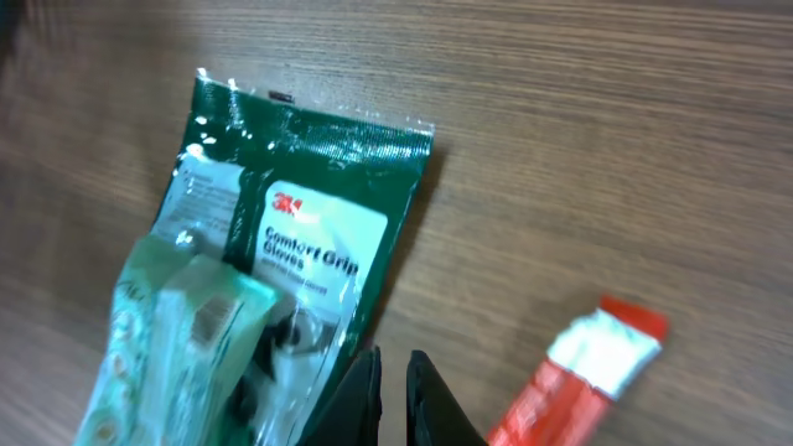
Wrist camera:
<question>To get my fingers lined up with the red packet, which way and how far do I move sideways (millimeters)?</question>
<answer>Right: 75 millimetres</answer>
<question>gripper to the barcode: go left or go right?</question>
<answer>Left</answer>
<question>Along the gripper's pointing direction, how far is the fingertip plane from the barcode (millimeters)?</question>
<answer>65 millimetres</answer>
<question>The red packet: how far in front of the fingers, along the direction the hand points (millimeters)?</question>
<answer>40 millimetres</answer>
